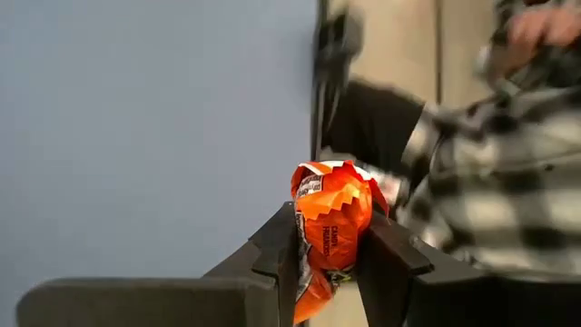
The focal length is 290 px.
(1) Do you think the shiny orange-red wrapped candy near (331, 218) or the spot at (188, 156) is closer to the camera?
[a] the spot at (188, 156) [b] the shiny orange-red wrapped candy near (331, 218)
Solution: [b] the shiny orange-red wrapped candy near (331, 218)
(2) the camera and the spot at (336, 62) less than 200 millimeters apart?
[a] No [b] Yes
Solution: [a] No
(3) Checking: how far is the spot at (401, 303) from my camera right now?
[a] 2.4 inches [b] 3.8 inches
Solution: [a] 2.4 inches
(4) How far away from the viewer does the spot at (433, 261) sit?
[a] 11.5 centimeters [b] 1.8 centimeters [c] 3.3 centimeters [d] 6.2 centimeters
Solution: [d] 6.2 centimeters
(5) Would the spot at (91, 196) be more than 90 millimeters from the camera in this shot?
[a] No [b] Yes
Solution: [b] Yes
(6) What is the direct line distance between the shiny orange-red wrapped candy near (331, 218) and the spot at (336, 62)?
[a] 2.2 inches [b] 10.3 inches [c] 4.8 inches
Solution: [b] 10.3 inches
